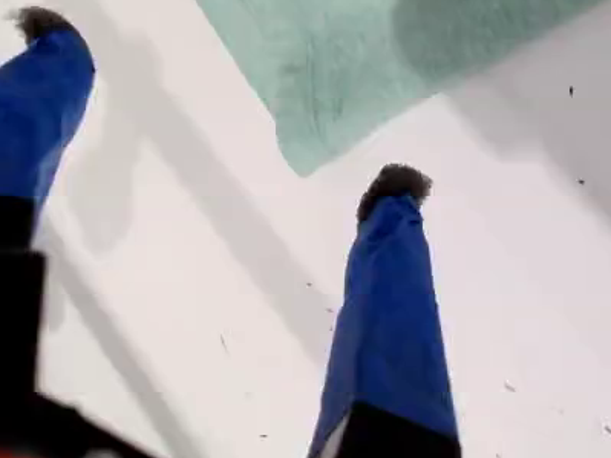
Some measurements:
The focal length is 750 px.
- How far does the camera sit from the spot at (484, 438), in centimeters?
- It's roughly 28.1 cm from the lens.
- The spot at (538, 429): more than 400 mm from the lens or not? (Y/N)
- N
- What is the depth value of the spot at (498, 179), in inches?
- Somewhere near 9.4 in.
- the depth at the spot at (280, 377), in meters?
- That's 0.358 m.
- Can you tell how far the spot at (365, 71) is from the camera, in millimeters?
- Somewhere near 265 mm.
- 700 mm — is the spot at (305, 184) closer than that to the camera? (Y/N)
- Y
